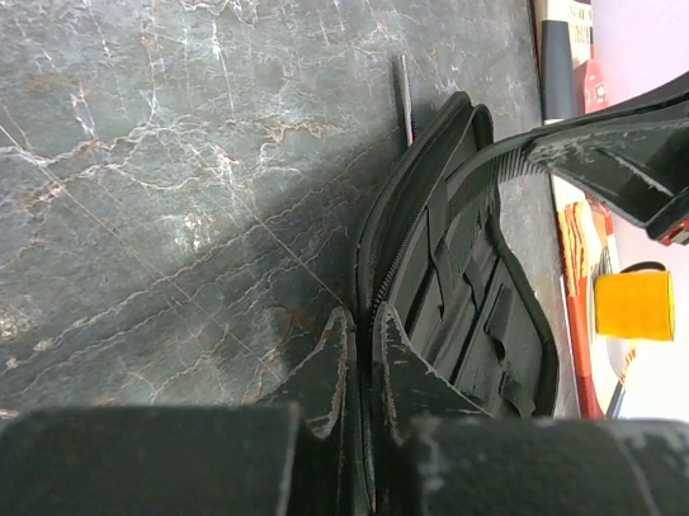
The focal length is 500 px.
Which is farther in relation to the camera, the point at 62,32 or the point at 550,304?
the point at 550,304

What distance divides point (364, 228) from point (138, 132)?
0.079m

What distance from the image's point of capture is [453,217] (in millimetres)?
275

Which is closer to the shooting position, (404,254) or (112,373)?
(112,373)

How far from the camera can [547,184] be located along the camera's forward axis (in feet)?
1.580

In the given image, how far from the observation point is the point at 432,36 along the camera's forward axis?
29.5cm

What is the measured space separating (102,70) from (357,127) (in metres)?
0.117

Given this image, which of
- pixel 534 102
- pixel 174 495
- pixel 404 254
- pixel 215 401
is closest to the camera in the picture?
pixel 174 495

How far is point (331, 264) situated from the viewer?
21.1 cm

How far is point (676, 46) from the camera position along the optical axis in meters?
0.631

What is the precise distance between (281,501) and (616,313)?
2.190 ft

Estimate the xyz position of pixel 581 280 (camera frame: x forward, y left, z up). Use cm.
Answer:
(55.8, -27.4, -2.6)

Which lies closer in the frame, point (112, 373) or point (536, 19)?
point (112, 373)

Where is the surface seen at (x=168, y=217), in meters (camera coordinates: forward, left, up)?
(0.151, 0.052, 0.012)

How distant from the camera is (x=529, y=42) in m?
0.458

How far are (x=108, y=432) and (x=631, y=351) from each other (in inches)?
33.82

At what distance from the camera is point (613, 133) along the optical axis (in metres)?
0.243

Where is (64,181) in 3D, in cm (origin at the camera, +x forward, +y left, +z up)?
(12.9, 7.0, 1.9)

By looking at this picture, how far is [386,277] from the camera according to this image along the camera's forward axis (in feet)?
0.561

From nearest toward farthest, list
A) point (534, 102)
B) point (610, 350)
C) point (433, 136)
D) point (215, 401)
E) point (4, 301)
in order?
point (4, 301) < point (215, 401) < point (433, 136) < point (534, 102) < point (610, 350)

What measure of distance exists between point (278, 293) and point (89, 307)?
0.068 meters

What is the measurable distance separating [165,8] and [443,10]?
211 mm

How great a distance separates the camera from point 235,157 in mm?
172
